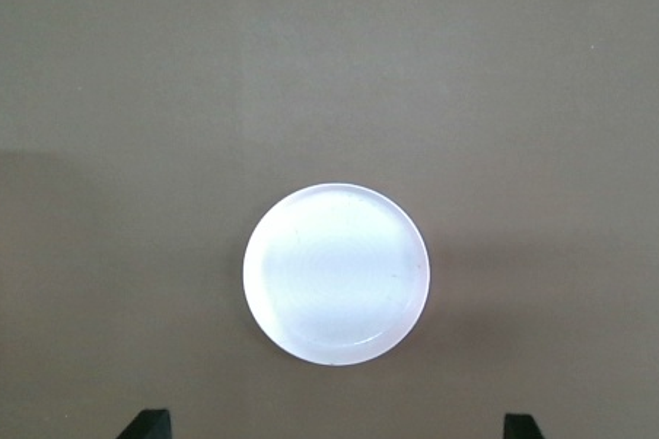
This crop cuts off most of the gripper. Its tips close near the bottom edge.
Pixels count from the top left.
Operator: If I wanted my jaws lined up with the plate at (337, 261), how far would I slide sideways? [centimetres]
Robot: About 3.0 cm left.
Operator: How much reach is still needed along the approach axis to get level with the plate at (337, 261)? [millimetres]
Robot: Around 411 mm to go.
